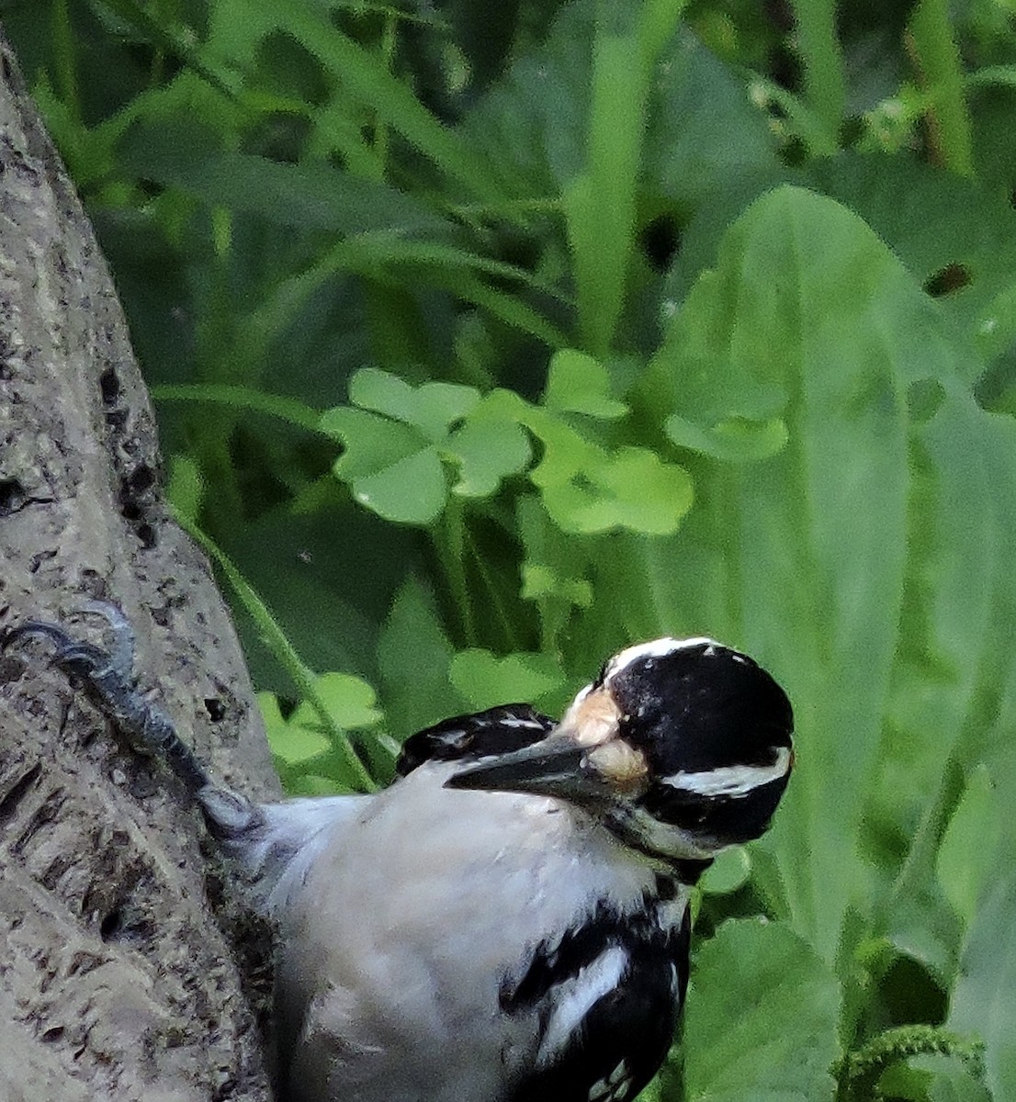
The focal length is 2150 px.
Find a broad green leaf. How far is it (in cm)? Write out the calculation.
Location: (812, 496)
Edges: (801, 193), (834, 948)
Size in pixels = √((834 − 801)² + (948 − 193)²) = 756 px
Physical size ≈ 13.0 cm
Depth = focal length × physical size / size in pixels = 2150 × 13.0 / 756 = 37.0 cm
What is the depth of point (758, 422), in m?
0.354
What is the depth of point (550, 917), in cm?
27.9
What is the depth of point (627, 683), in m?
0.267
